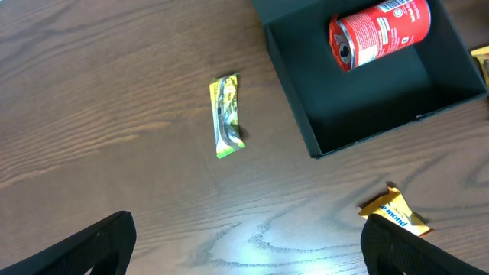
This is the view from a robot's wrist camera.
In this image, the yellow snack packet located at (390, 206) sits on the gripper's right.
The box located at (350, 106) has a depth from the camera of 0.362 metres.
The side of the gripper that the green packet located at (223, 86) is on is the left.
In the photo, the box is found to the right of the gripper.
The green packet located at (223, 86) appears at a camera distance of 0.362 metres.
